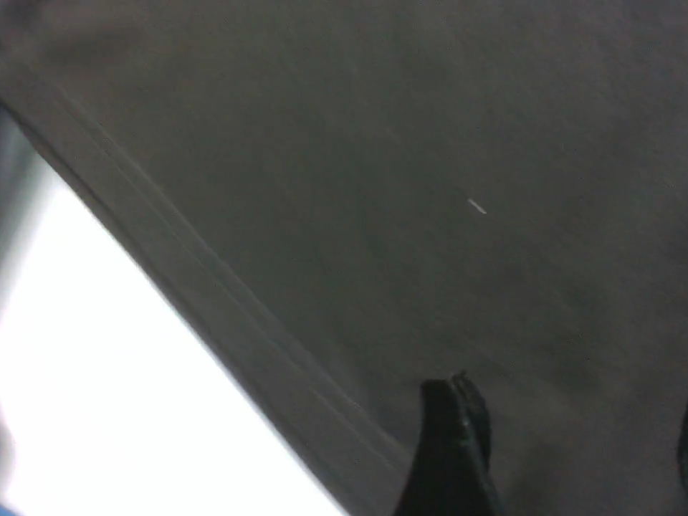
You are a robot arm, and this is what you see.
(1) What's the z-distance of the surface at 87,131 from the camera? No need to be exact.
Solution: Approx. 28 centimetres.
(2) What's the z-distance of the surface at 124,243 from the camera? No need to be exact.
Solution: Approx. 27 centimetres.
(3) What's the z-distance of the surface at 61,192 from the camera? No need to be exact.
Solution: Approx. 28 centimetres.
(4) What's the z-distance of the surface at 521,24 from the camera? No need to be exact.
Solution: Approx. 22 centimetres.
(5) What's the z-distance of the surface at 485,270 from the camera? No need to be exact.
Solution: Approx. 21 centimetres.
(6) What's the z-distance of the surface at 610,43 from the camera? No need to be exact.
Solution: Approx. 20 centimetres.
